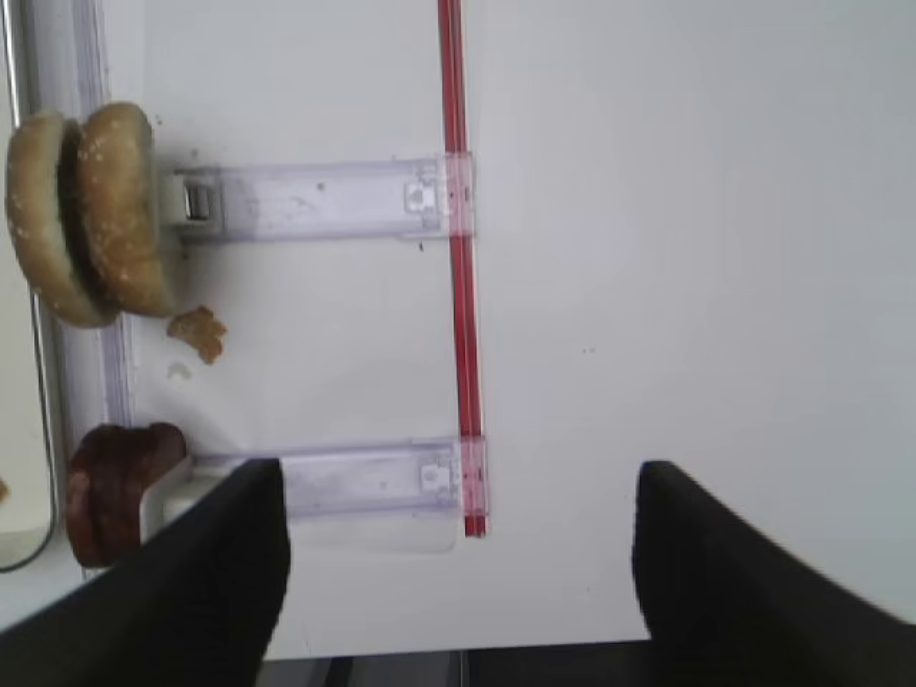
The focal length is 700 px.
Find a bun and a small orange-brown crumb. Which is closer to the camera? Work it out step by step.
Bun: pixel (43, 206), depth ~ 23.2 cm
Small orange-brown crumb: pixel (195, 328), depth ~ 32.6 cm
Depths: 23.2 < 32.6
Answer: bun
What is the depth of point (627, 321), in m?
0.33
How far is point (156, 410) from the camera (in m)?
0.33
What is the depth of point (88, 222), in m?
0.24
